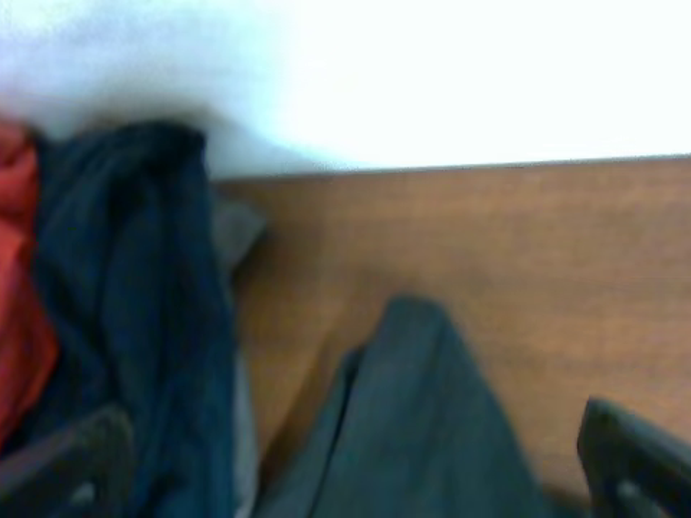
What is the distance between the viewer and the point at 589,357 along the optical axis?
0.213 metres

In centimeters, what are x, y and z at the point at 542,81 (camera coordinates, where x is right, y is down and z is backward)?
(8.8, -7.9, -20.5)

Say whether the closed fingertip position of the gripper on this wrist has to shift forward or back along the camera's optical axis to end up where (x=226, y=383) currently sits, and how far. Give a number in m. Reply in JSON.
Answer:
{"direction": "forward", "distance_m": 0.117}

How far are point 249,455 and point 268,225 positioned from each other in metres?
0.132

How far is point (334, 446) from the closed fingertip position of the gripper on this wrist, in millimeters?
144

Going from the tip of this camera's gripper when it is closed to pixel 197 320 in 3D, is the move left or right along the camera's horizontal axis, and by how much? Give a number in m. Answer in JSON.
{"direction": "left", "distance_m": 0.070}

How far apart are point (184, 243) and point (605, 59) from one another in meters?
0.201

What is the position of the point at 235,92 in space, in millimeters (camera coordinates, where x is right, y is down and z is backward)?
(-55, -83, -235)

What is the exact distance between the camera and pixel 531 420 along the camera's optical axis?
210 millimetres

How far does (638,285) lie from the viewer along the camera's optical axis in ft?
0.714

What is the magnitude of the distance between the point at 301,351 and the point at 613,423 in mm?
187

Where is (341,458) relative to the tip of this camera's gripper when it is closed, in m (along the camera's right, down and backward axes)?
(-0.004, 0.061, -0.127)

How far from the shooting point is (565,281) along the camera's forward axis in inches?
8.97

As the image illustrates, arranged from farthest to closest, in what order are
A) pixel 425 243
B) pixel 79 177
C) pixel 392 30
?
pixel 425 243 → pixel 79 177 → pixel 392 30

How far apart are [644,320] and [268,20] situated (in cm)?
21.3

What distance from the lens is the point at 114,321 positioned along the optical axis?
0.205m

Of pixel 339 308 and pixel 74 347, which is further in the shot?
pixel 339 308

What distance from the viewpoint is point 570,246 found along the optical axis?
0.766 ft

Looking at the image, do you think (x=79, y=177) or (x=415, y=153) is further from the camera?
(x=415, y=153)

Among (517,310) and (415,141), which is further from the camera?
(415,141)

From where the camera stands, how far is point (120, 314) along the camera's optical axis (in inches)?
8.10

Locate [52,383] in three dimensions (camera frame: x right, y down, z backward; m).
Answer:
(-0.133, 0.057, -0.214)

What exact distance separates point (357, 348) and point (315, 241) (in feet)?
0.228

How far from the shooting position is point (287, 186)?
0.972ft

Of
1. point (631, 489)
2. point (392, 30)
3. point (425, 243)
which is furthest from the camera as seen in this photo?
point (425, 243)

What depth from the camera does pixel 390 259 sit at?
0.258m

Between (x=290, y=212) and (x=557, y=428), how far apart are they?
18.5 cm
